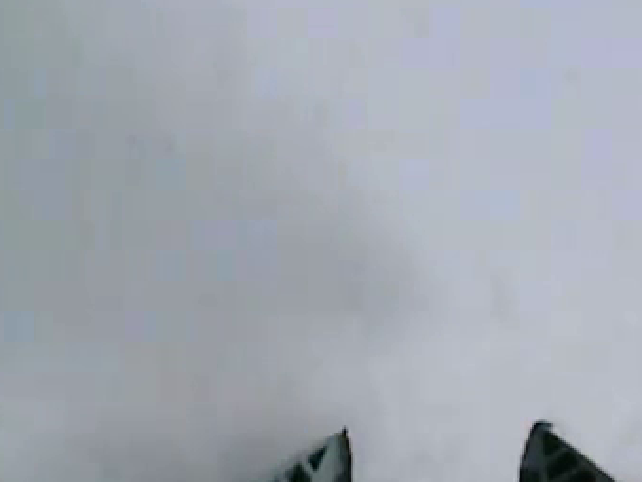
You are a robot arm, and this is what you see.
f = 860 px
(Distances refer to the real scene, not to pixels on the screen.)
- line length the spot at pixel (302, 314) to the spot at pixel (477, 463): 43 mm
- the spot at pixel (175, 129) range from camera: 160 mm
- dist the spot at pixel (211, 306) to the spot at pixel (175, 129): 32 mm
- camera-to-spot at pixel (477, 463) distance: 155 mm
